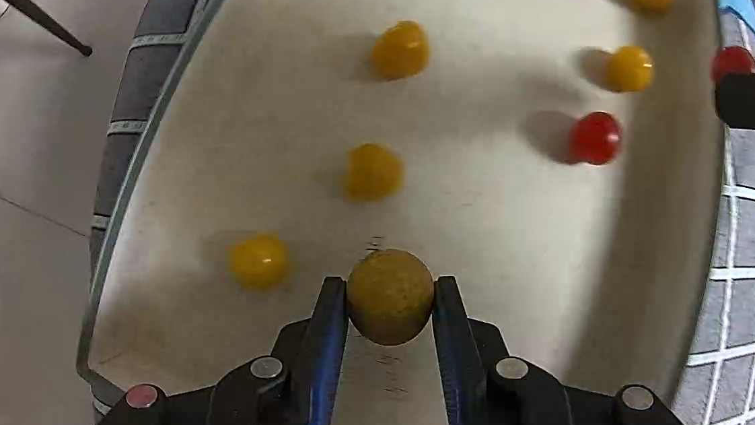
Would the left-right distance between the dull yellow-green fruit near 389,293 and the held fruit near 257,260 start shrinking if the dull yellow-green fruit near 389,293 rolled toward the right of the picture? no
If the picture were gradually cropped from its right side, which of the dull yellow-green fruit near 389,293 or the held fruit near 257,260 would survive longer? the held fruit
